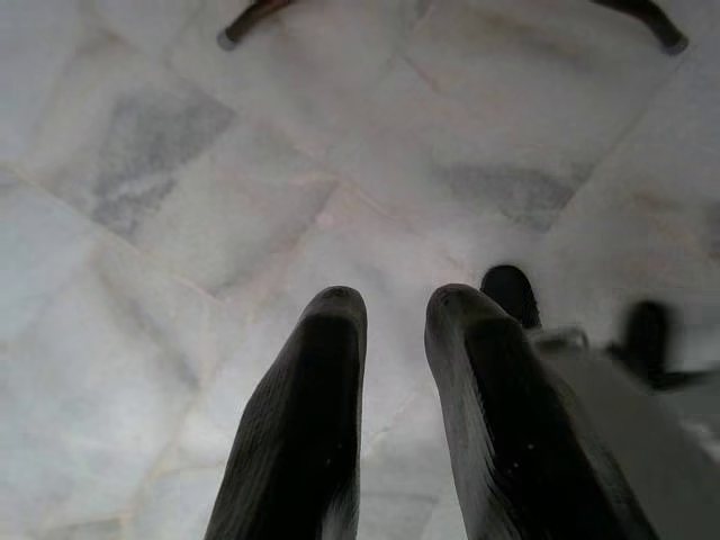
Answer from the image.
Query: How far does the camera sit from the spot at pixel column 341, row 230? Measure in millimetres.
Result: 660 mm
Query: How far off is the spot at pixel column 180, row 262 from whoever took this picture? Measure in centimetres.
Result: 67.8 cm
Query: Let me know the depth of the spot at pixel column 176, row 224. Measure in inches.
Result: 26.7 in
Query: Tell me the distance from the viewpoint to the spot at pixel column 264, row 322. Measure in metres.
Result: 0.669 m
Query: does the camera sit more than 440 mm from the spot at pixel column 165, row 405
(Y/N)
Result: Y
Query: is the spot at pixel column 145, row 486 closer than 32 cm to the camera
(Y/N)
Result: N
